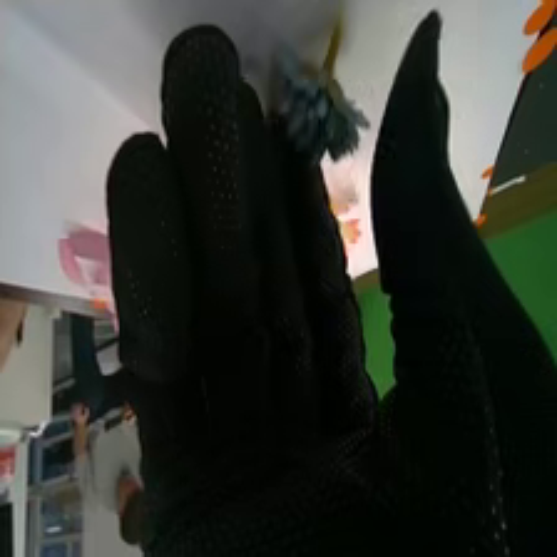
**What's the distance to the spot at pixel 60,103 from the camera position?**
Its depth is about 4.3 inches.

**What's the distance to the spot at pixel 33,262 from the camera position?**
Its depth is about 6.8 inches.

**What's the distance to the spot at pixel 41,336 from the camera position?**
Its depth is about 67.9 inches.

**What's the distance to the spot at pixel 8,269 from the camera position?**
Its depth is about 6.8 inches.

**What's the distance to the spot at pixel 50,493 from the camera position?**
Its depth is about 143.0 inches.

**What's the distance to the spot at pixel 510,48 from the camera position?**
Its depth is about 5.3 inches.

